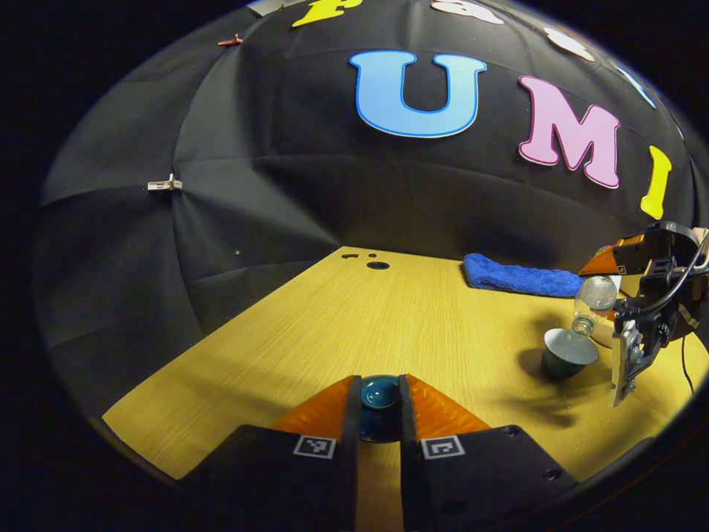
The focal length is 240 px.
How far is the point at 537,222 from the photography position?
46.1 cm

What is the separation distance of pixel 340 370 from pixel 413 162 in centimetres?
50.9

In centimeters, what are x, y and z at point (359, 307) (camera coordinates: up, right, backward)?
(-7.4, 0.7, -36.6)

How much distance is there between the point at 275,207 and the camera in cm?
62.5

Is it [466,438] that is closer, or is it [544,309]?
[466,438]

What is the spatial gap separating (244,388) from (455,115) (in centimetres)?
65.9

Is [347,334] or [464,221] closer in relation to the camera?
[347,334]

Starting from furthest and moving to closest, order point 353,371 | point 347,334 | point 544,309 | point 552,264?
point 552,264 > point 544,309 > point 347,334 > point 353,371

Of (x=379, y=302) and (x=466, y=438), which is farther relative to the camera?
(x=379, y=302)

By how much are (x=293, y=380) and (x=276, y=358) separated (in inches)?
1.61

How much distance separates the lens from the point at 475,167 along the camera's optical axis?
45.8 centimetres

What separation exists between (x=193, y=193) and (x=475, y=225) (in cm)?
73.7

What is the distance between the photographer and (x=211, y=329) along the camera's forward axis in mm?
583

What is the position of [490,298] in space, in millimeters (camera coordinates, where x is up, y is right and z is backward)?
(-71, 263, -402)

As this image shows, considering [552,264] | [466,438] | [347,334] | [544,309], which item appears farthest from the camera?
[552,264]

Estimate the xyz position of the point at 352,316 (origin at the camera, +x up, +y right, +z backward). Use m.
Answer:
(-0.084, -0.003, -0.338)

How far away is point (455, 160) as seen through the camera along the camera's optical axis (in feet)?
1.527

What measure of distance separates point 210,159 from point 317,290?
506 mm

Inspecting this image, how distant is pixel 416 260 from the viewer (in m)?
0.621

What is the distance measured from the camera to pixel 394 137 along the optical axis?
1.557 ft

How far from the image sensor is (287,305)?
35.5cm

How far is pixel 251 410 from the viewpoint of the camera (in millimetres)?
155

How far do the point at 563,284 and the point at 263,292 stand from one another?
83.4 centimetres
